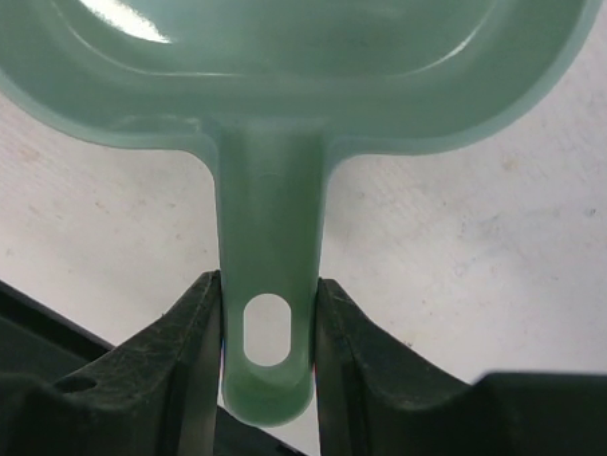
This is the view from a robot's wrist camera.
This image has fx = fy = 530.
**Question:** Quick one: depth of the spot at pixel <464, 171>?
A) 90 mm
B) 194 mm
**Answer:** B)

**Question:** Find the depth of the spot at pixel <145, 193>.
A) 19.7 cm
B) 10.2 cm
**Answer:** A)

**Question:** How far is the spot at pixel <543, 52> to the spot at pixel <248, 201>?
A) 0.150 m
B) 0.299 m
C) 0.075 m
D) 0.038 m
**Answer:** C)

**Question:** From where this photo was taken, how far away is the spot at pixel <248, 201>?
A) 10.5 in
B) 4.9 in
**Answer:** B)

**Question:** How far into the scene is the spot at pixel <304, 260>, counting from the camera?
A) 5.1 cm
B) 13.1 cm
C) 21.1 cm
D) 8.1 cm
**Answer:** B)

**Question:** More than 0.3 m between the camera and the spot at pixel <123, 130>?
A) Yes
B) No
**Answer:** B)

